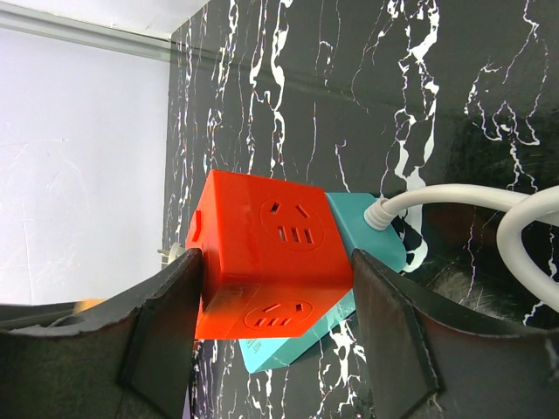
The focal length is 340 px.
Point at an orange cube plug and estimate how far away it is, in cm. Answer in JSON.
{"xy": [278, 268], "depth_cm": 13.1}
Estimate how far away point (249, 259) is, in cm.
12.8
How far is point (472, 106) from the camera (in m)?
0.141
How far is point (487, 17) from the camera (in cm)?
13.6
